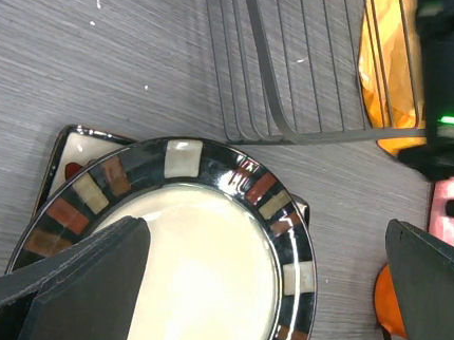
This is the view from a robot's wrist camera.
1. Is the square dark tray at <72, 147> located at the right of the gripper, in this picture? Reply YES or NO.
NO.
